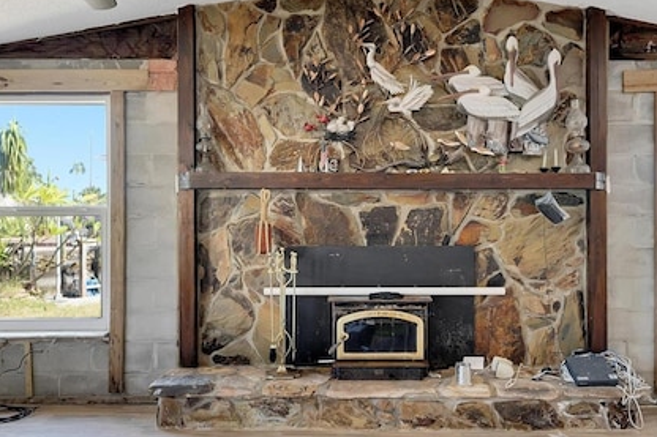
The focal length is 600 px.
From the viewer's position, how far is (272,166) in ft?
15.2

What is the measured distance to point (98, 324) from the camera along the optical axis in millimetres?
4792

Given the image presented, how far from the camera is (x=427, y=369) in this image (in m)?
4.24

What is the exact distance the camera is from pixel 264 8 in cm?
468

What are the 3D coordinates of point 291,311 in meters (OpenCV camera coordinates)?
(-0.28, 0.70, 4.58)

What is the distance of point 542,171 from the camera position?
446 centimetres

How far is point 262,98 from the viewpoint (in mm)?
4655

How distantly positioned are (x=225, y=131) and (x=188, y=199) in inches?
23.1

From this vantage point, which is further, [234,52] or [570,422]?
[234,52]

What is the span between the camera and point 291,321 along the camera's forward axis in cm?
458

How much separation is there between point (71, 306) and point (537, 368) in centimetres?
359

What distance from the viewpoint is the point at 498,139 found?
4.47m

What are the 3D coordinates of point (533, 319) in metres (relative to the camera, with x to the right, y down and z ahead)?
(1.55, 0.76, 4.48)

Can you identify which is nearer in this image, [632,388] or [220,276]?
[632,388]

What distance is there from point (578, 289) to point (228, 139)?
2896 millimetres

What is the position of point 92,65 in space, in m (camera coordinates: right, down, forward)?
(-1.80, -1.17, 4.75)

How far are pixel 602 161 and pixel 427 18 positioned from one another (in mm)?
1703

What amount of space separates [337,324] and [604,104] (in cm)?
256

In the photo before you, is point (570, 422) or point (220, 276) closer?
point (570, 422)

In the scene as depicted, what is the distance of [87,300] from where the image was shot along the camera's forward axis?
15.8 feet

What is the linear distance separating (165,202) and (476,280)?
243 cm
